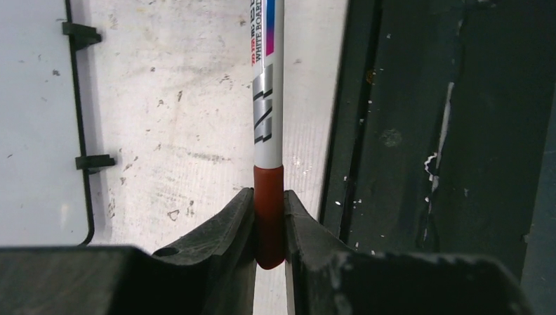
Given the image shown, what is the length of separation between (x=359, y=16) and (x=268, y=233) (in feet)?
0.752

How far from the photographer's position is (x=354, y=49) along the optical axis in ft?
0.876

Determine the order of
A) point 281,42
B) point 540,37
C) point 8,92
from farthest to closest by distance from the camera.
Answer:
point 8,92 → point 540,37 → point 281,42

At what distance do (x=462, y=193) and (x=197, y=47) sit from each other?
0.905 ft

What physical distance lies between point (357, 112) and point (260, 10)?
0.192m

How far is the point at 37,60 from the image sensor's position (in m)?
0.299

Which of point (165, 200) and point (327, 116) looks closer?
point (327, 116)

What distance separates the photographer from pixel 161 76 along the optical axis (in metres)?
0.318

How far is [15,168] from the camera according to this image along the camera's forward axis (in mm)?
275

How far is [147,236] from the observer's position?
32.0 cm

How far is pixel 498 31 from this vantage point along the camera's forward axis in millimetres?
233

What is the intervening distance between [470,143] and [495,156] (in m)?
0.020

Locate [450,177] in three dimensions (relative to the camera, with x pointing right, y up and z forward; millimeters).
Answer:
(139, -16, 242)

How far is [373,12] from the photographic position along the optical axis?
10.36 inches

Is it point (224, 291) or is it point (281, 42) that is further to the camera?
point (281, 42)

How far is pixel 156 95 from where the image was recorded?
32.0cm

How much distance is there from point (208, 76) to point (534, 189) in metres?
0.294

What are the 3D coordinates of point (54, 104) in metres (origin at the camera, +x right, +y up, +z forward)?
(-0.225, 0.053, 0.304)

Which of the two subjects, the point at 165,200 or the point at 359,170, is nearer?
the point at 359,170

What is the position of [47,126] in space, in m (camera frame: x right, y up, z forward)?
(-0.227, 0.031, 0.297)

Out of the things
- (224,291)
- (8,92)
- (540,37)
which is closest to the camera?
(224,291)

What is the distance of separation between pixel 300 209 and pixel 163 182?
0.241 m

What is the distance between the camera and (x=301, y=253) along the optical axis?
73 millimetres
